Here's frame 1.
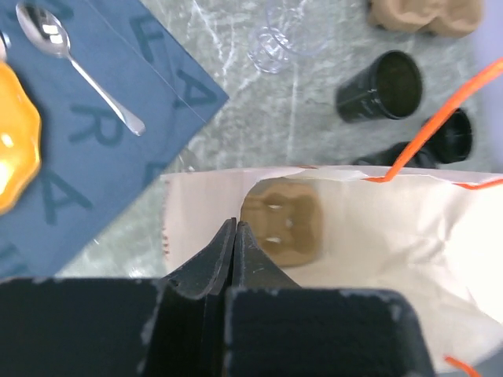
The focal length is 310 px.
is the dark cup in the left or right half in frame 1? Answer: right
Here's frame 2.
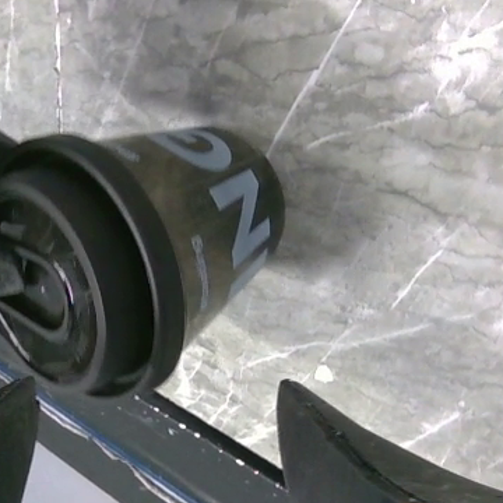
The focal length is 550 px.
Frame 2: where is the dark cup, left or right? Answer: left
